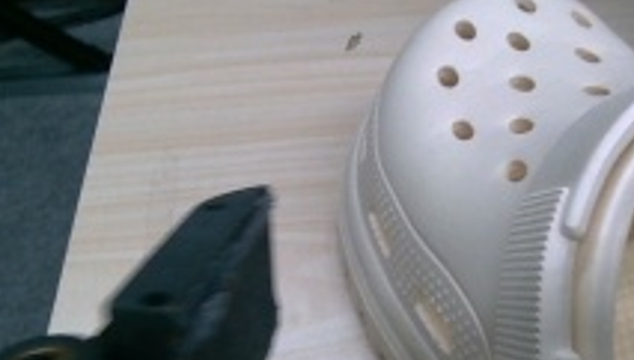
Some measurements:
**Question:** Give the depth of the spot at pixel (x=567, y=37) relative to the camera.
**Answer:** 191 millimetres

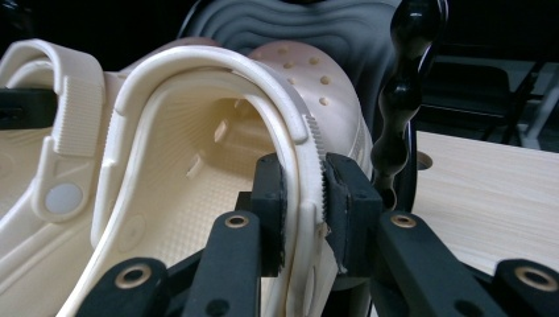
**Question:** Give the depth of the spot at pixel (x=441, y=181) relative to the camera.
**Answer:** 371 millimetres

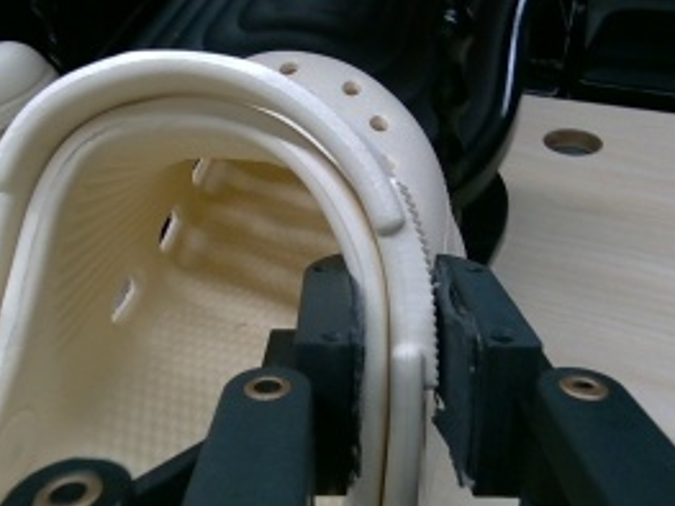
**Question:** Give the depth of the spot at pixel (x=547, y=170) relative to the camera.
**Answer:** 454 millimetres

